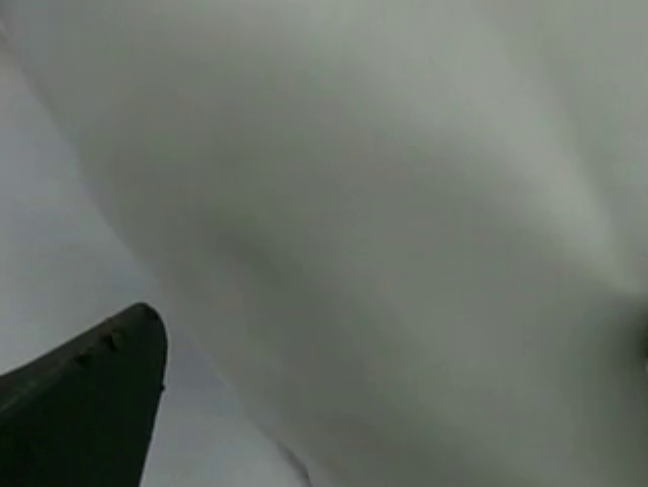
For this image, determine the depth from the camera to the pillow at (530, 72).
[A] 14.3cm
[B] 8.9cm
[A] 14.3cm
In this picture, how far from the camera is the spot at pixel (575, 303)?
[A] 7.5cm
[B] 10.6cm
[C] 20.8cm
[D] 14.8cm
[D] 14.8cm
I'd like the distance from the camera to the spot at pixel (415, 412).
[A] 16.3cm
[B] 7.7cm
[A] 16.3cm
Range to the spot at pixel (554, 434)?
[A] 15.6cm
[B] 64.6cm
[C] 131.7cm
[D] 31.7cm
[A] 15.6cm
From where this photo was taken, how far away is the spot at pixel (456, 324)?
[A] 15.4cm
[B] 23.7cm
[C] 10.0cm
[A] 15.4cm
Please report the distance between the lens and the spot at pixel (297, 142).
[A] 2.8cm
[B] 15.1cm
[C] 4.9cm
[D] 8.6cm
[B] 15.1cm
